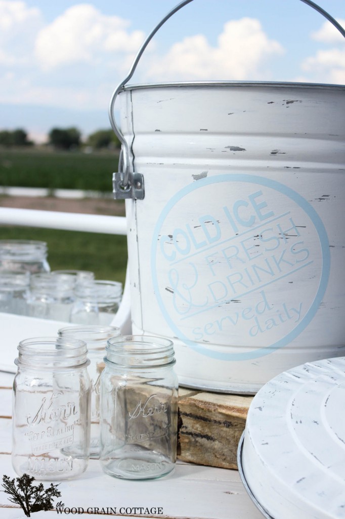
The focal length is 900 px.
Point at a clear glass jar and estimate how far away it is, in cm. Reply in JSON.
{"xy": [138, 408], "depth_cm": 86.7}
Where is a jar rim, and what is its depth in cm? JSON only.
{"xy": [51, 351], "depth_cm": 83.9}
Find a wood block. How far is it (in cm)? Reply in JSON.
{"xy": [211, 427], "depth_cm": 87.4}
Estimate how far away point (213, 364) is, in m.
0.914
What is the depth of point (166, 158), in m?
0.895
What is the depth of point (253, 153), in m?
0.860
